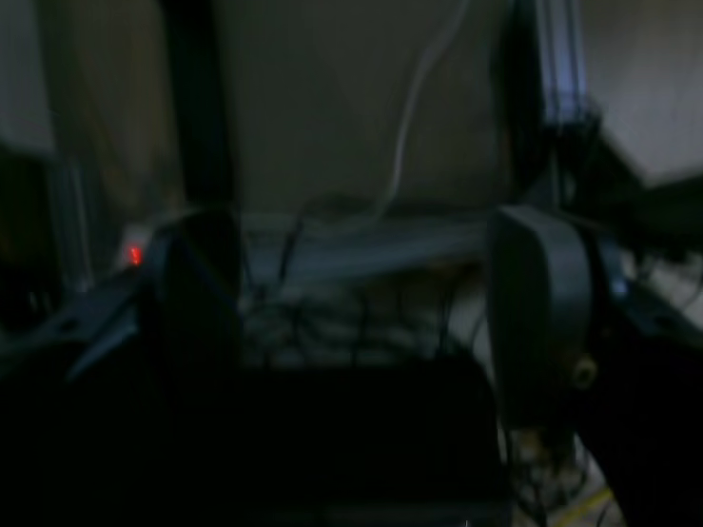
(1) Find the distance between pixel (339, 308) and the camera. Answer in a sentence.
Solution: The distance from the camera to pixel (339, 308) comes out to 83.0 cm.
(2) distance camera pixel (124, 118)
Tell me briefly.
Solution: Along the camera's viewing axis, pixel (124, 118) is 76.5 cm out.
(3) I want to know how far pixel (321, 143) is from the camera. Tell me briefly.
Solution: From the lens, pixel (321, 143) is about 70.7 cm away.
